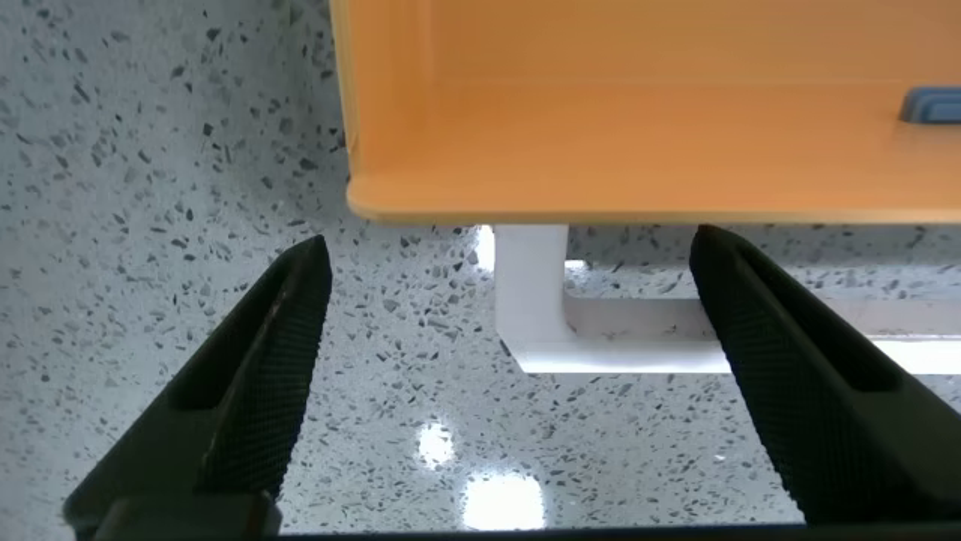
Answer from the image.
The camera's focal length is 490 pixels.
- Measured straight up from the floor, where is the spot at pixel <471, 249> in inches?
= 0.0
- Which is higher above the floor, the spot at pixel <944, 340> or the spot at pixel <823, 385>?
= spot at pixel <823, 385>
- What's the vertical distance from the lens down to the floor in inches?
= 4.8
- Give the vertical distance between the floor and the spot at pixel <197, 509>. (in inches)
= 3.4
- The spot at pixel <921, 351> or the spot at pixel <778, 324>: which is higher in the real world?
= spot at pixel <778, 324>
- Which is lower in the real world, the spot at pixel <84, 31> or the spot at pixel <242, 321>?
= spot at pixel <84, 31>
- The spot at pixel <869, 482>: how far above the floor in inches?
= 3.2
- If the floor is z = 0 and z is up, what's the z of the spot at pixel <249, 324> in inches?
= 2.0
